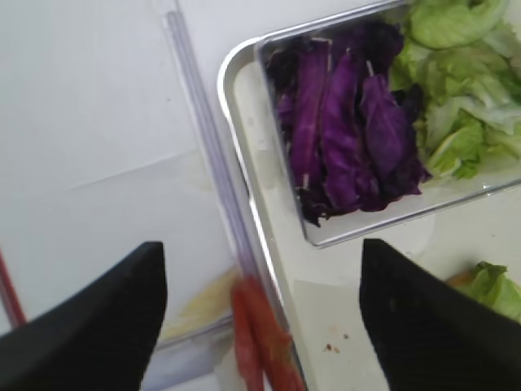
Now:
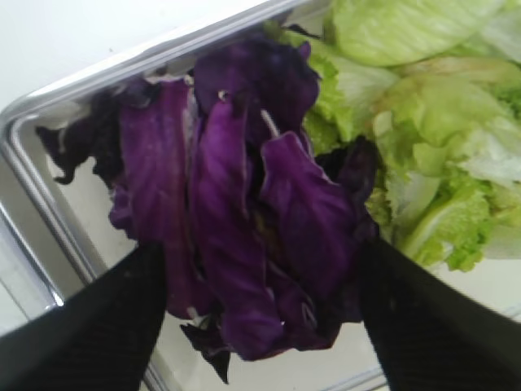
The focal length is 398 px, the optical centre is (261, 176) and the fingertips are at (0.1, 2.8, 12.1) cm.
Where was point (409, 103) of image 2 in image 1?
[446, 59]
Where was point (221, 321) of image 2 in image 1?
[325, 181]
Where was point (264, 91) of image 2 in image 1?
[369, 51]
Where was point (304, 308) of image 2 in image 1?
[372, 183]
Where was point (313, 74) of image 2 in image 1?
[401, 37]
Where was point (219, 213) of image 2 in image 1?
[336, 114]
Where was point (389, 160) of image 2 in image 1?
[431, 92]
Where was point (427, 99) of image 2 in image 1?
[455, 59]
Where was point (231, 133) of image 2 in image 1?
[349, 70]
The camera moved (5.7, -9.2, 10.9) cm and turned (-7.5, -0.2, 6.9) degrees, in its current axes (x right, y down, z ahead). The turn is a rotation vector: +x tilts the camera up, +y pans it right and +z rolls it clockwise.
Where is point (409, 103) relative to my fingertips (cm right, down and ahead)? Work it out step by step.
In image 1: (446, 59)
Lens distortion: small
Corrected for the turn = (446, 59) rotated by (7.5, 0.2, -6.9) degrees = (438, -24)
Parallax in y = -24 - 103 = -127 px
Pixels from centre = -24 - 176 = -200 px
Depth = (focal length · move down - pixels from centre · move ahead) / parallax = (398 · (-9.2) - (-200) · 10.9) / (-127) = (-3661.6 - (-2180)) / (-127) = -1481.6 / (-127) = 11.7 cm
Right of the camera = (x - centre x) · depth / focal length = (409 - 261) · 11.7 / 398 = 4.4 cm
Down from the camera = (y - centre y) · depth / focal length = (103 - 176) · 11.7 / 398 = -2.1 cm
From the fingertips = (right, down, depth) - fingertips = (4.4, -2.1, 11.7) - (0.1, 2.8, 12.1) = (4.3, -4.9, -0.4) cm
If I closed now, would that point be between the fingertips? no
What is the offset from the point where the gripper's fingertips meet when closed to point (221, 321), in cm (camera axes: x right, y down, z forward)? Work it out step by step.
In image 1: (325, 181)
Lens distortion: small
Corrected for the turn = (325, 181) rotated by (7.5, 0.2, -6.9) degrees = (324, 121)
Parallax in y = 121 - 321 = -200 px
Pixels from centre = 121 - 176 = -55 px
Depth = (focal length · move down - pixels from centre · move ahead) / parallax = (398 · (-9.2) - (-55) · 10.9) / (-200) = (-3661.6 - (-599.5)) / (-200) = -3062.1 / (-200) = 15.3 cm
Right of the camera = (x - centre x) · depth / focal length = (221 - 261) · 15.3 / 398 = -1.5 cm
Down from the camera = (y - centre y) · depth / focal length = (321 - 176) · 15.3 / 398 = 5.6 cm
From the fingertips = (right, down, depth) - fingertips = (-1.5, 5.6, 15.3) - (0.1, 2.8, 12.1) = (-1.6, 2.8, 3.2) cm
If I closed now, would that point be between the fingertips? no
